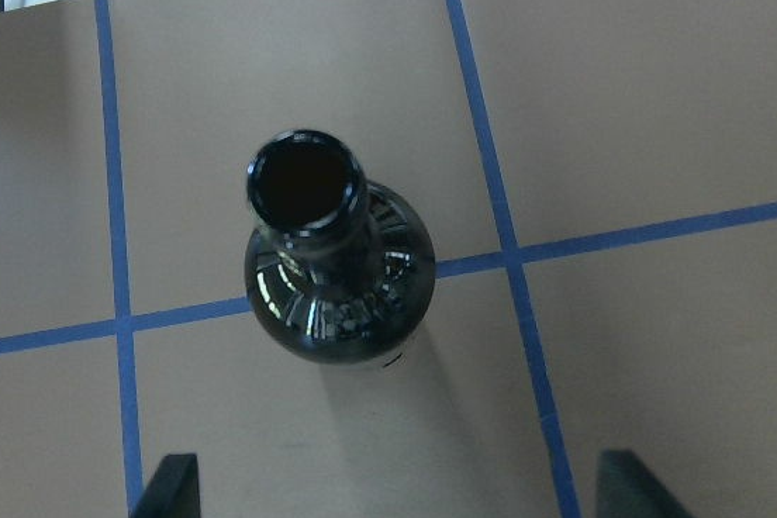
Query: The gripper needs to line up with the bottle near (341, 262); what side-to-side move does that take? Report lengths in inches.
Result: 0.5 inches to the left.
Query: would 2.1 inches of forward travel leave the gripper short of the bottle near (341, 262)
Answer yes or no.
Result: No.
